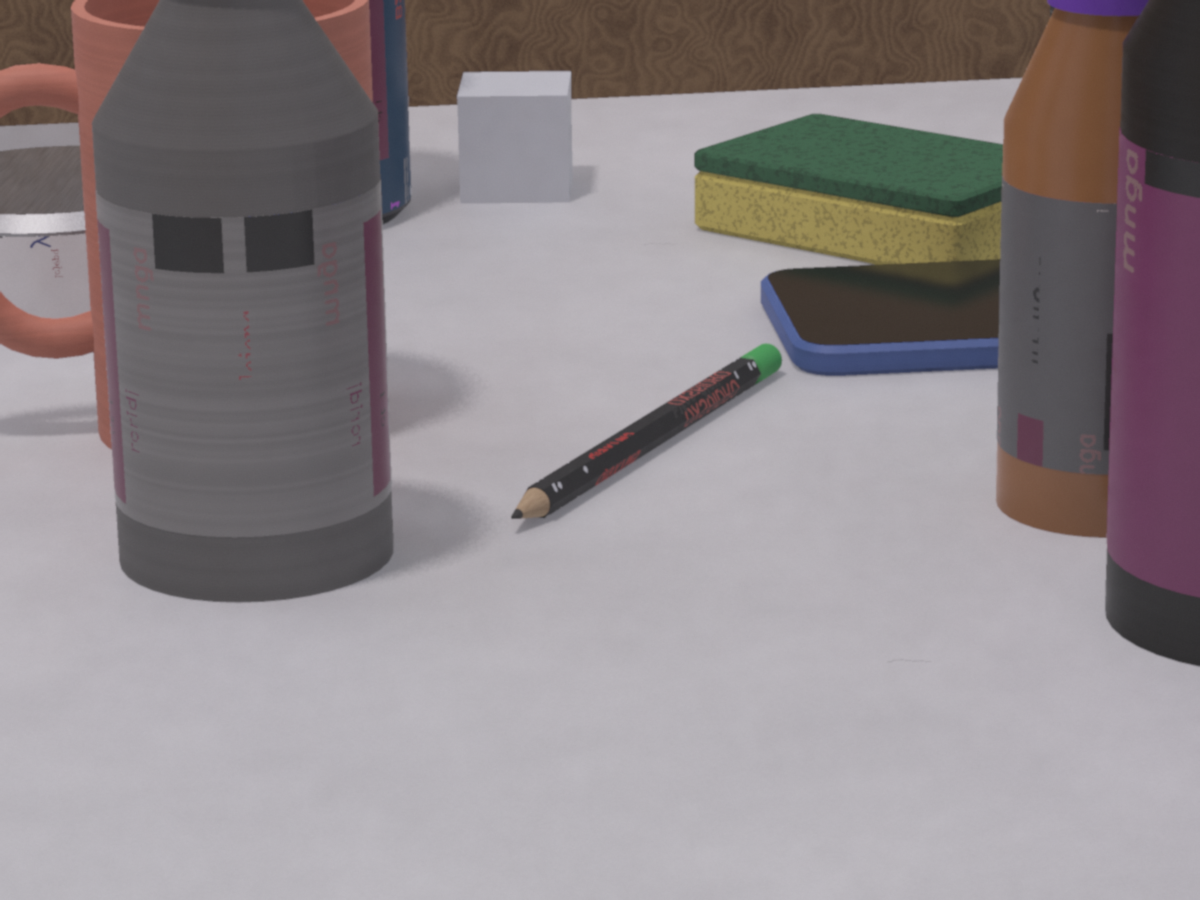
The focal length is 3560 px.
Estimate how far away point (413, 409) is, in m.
0.892
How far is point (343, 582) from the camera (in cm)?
77.4
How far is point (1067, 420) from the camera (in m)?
0.790
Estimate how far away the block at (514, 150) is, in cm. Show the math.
Real size ≈ 4.2 cm
Edges: (514, 72), (515, 202)
Size in pixels = √((515 - 514)² + (202 - 72)²) = 130 px
Distance = focal length · real size / size in pixels = 3560 · 4.2 / 130 = 115.0 cm
